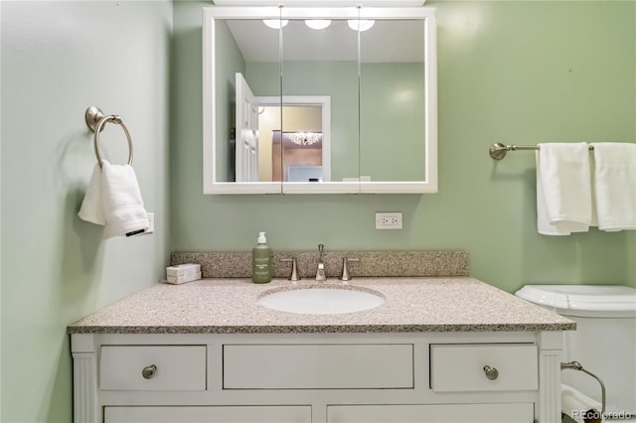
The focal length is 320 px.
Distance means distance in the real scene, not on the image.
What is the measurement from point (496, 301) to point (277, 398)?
0.73 meters

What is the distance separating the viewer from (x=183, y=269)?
1.29 metres

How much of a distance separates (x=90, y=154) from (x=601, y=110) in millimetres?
2026

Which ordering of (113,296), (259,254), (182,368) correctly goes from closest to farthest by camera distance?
(182,368), (113,296), (259,254)

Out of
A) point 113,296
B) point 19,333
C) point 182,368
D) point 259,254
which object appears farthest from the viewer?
point 259,254

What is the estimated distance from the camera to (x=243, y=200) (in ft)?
4.69

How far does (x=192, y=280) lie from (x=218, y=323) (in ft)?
1.85

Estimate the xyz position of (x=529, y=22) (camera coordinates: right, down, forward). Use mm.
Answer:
(952, -854, 1429)

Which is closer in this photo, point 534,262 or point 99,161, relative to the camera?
point 99,161

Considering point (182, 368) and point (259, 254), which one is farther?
point (259, 254)

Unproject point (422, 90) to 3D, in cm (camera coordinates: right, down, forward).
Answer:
(45, -52, 136)

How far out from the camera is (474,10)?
143 cm

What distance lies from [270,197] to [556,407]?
118cm

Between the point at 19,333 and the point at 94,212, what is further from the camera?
the point at 94,212

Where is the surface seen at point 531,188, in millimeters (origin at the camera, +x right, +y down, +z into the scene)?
(963, -105, 1431)

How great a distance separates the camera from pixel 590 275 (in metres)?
1.43

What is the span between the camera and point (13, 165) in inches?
26.1

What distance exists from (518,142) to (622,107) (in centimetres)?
50

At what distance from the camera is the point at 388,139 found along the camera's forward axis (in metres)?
1.38

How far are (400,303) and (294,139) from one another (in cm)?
79

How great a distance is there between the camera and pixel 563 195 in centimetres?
128

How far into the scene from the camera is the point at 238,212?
143 cm

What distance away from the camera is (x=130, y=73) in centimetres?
110
